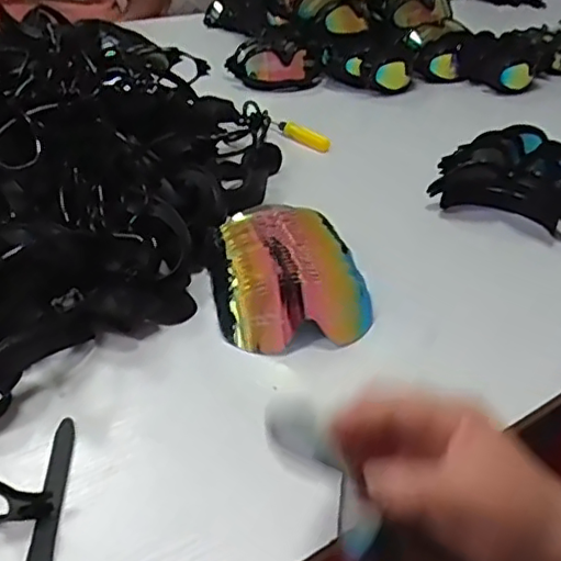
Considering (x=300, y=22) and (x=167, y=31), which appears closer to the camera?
(x=300, y=22)

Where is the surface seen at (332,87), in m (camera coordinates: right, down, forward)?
(0.082, -0.306, 1.054)

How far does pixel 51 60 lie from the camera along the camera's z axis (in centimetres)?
74.6

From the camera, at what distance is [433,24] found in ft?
3.64

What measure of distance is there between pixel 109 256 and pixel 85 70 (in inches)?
10.65

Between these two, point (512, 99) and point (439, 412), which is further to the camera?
point (512, 99)

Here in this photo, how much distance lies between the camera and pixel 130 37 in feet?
3.78

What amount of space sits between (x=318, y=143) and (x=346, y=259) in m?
0.31

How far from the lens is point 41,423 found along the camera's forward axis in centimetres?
45.8

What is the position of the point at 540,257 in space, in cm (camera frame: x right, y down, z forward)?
(27.5, -2.4, 69.9)

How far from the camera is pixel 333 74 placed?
105.6 cm

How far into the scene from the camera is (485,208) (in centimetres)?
72.4

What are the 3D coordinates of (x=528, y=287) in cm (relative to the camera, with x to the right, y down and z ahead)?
(28.3, 0.8, 75.7)

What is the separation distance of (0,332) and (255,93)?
26.93 inches

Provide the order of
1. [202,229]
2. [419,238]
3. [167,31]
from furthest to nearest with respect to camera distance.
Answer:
[167,31] → [419,238] → [202,229]

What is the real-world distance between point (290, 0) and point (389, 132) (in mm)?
310

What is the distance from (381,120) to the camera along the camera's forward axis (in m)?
1.05

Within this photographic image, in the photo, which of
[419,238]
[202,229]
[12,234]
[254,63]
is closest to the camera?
[12,234]

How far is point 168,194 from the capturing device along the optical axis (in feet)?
2.17

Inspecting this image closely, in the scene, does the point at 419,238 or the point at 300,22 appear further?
the point at 300,22

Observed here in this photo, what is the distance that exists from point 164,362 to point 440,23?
2.817ft

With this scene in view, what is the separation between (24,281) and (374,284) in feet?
1.50

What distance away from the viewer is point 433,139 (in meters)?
1.06
